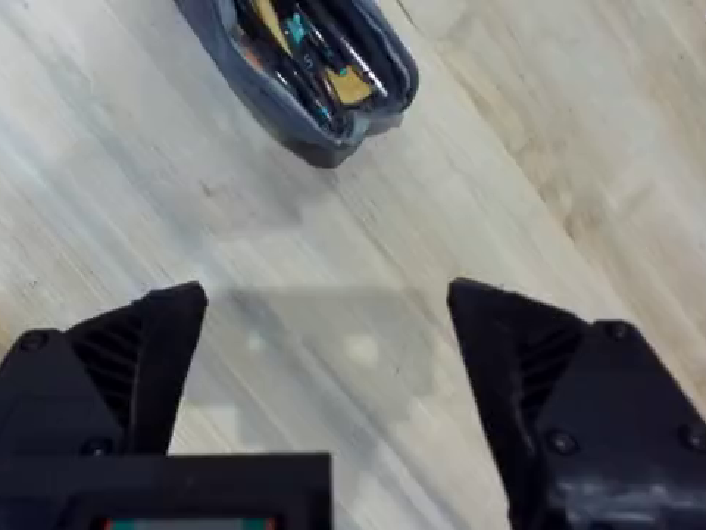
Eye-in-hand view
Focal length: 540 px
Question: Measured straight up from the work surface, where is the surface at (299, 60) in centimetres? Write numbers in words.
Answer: Four centimetres

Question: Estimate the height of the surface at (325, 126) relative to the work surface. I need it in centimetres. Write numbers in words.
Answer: Five centimetres

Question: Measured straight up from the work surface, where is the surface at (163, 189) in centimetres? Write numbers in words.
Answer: Zero centimetres

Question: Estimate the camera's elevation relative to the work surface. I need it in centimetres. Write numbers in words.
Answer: Forty-one centimetres

